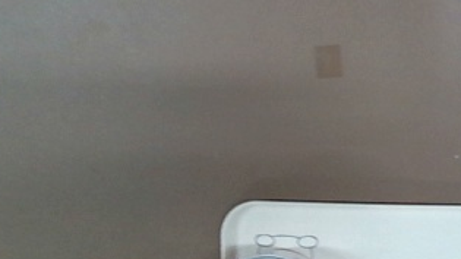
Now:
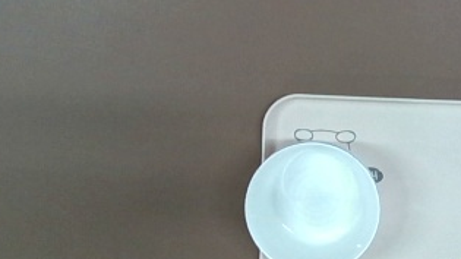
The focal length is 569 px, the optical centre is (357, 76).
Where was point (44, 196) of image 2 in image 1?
out of view
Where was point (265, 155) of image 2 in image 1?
out of view
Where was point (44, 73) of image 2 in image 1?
[7, 182]
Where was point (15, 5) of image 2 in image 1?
out of view
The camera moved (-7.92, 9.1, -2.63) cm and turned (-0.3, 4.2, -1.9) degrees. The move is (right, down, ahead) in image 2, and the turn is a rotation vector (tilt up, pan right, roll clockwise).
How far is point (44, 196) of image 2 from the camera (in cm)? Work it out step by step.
Match in image 1: out of view, so can't triangulate
Depth: about 55.8 cm
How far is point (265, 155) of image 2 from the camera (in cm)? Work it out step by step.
Match in image 1: out of view, so can't triangulate
Depth: about 55.3 cm
